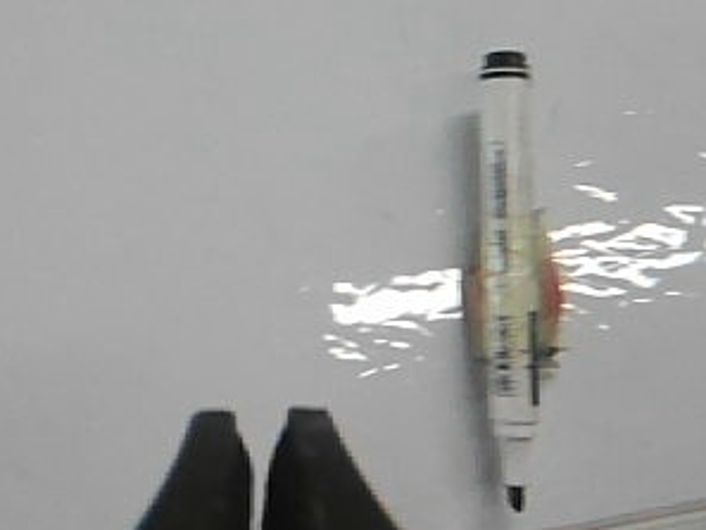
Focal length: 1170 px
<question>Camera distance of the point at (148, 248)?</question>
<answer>Close to 0.368 meters.</answer>
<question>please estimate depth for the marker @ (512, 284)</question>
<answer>That's 0.352 meters.</answer>
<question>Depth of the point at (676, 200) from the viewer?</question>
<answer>About 0.384 meters from the camera.</answer>
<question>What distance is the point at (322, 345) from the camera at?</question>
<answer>The point at (322, 345) sits about 0.371 meters away.</answer>
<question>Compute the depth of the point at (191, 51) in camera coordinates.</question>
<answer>The point at (191, 51) sits about 0.373 meters away.</answer>
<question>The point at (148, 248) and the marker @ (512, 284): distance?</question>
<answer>It's about 0.113 meters.</answer>
